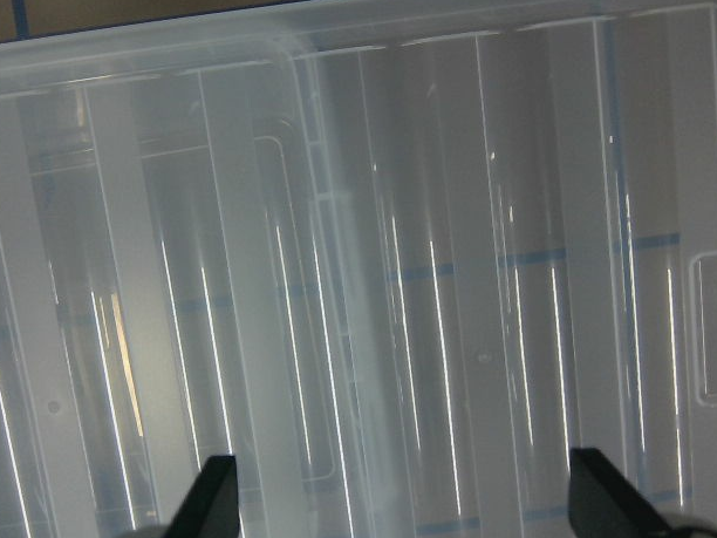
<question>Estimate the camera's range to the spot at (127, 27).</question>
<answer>30.9cm</answer>
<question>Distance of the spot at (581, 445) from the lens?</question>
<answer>31.6cm</answer>
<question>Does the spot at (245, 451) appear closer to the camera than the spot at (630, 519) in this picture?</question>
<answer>No</answer>
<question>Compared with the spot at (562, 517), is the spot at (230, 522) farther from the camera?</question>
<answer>No</answer>
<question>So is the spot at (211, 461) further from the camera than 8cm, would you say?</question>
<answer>Yes</answer>
